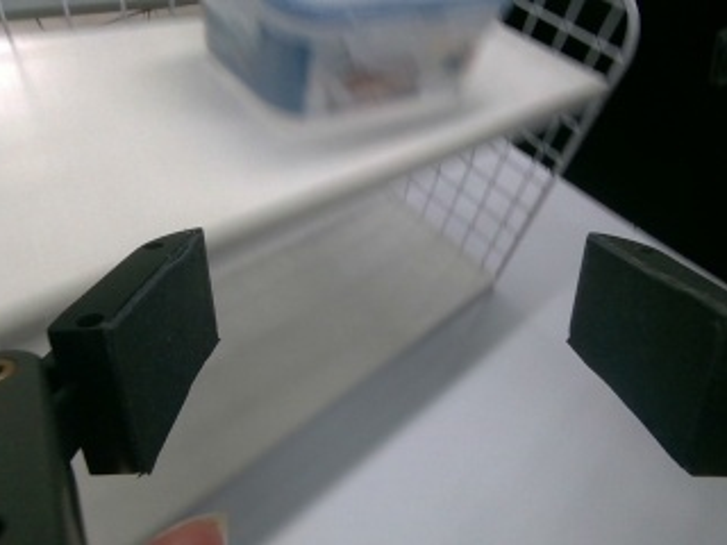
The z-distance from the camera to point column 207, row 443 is 30.0 cm.
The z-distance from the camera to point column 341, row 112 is 22.1 cm.
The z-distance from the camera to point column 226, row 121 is 22.4 cm.
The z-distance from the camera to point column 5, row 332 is 14.4 cm.
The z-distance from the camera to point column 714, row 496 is 36.0 cm.
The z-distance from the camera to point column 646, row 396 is 8.8 cm.
